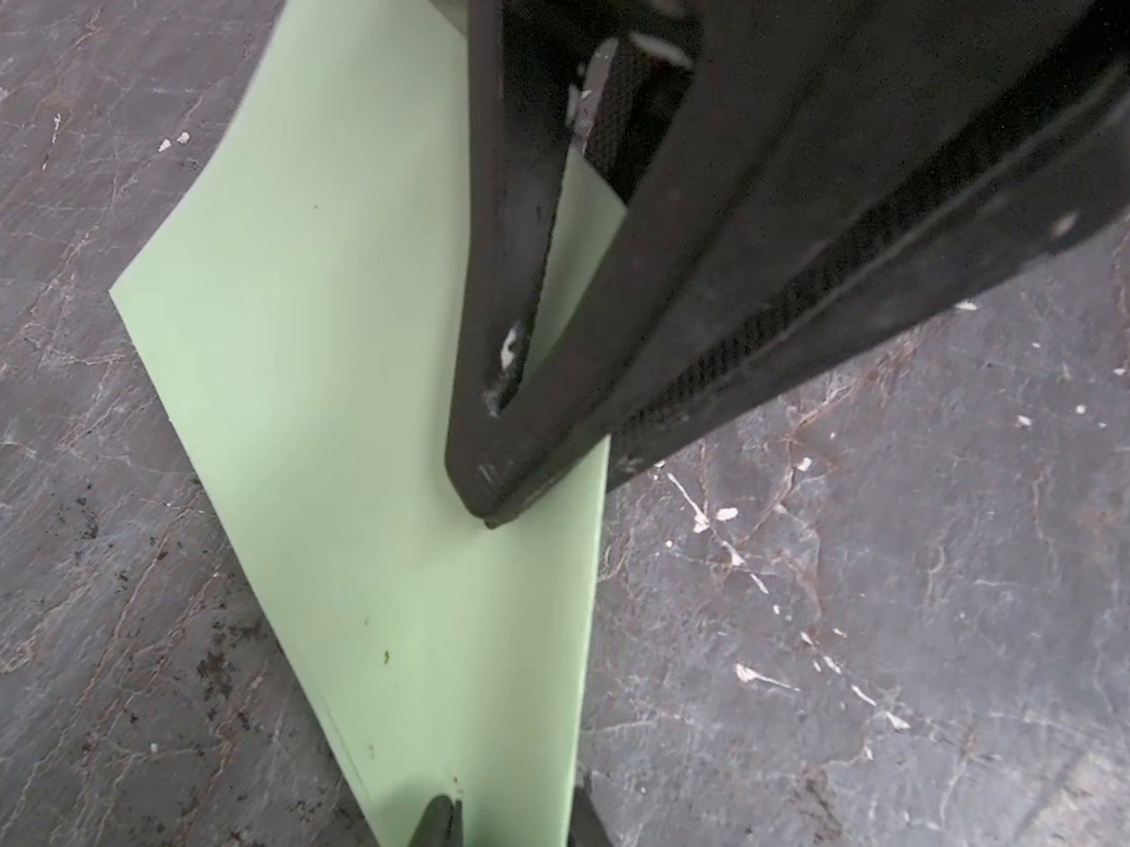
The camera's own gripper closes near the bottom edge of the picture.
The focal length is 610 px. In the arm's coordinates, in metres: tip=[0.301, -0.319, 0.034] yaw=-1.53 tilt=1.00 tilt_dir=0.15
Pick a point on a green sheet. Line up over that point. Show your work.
Green sheet: pixel (293, 289)
Going straight down, the gripper lands at: (501, 837)
Gap right in the picture: about -0.061 m
Gap up in the picture: about 0.132 m
Picture right, in the arm's axes = (cos(yaw), sin(yaw)) = (cos(-1.53), sin(-1.53)) = (0.041, -0.999)
Picture up, in the arm's axes = (-sin(yaw), cos(yaw)) = (0.999, 0.041)
Move = gap right * picture right + gap up * picture up = -0.061 * (0.041, -0.999) + 0.132 * (0.999, 0.041) = (0.129, 0.066) m
Target = tip + move = (0.301, -0.319) + (0.129, 0.066) = (0.430, -0.253) m
Distance to move = sqrt(0.129^2 + 0.066^2) = 0.145 m
Lined up already (within 0.02 m)? 0.145 >= 0.02, so no
